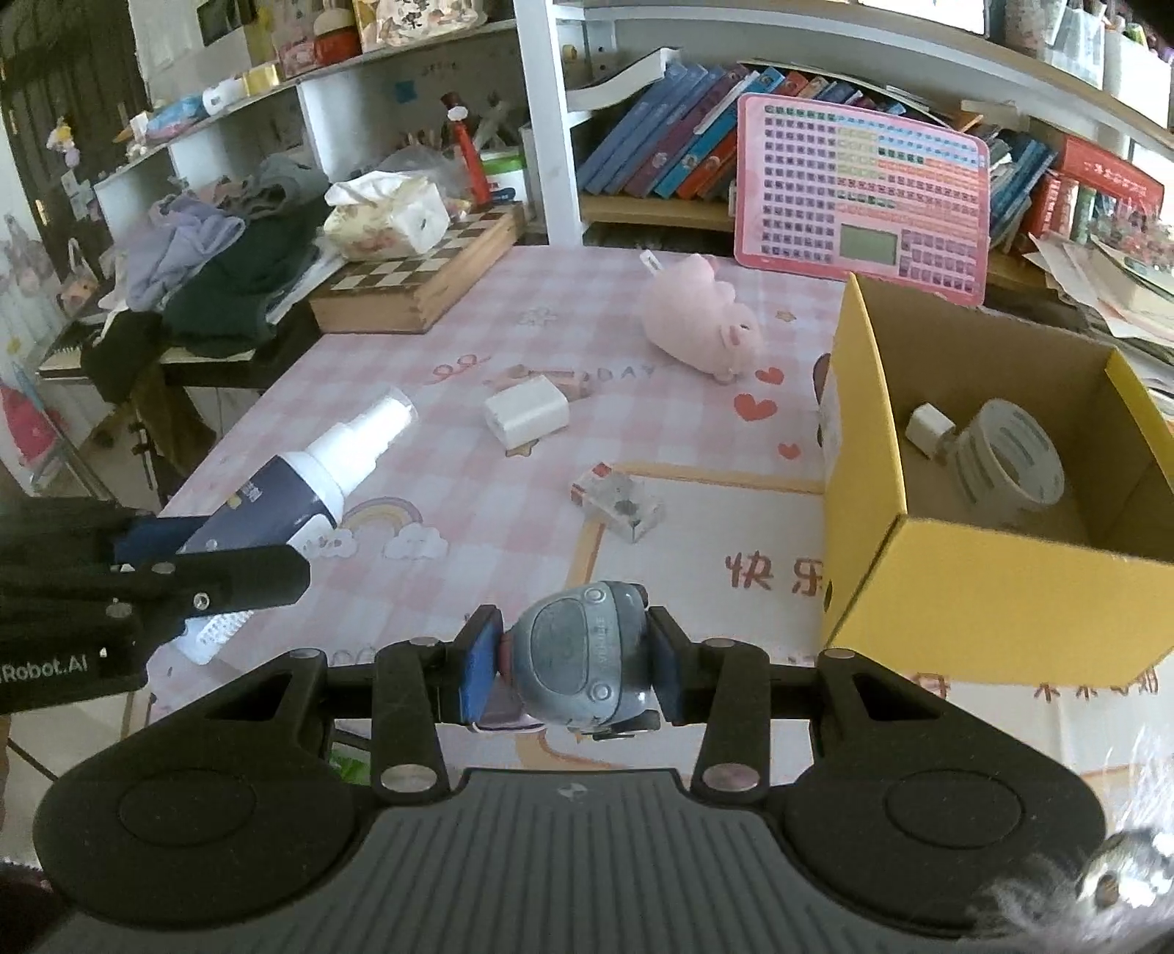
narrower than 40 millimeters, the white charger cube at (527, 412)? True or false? false
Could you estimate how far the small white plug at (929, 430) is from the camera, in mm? about 332 millimeters
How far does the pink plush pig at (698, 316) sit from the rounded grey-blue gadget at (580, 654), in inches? about 14 inches
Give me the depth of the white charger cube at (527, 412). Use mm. about 382 millimeters
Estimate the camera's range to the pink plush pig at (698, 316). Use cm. about 40 centimeters
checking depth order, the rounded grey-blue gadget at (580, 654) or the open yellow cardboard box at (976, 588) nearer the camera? the rounded grey-blue gadget
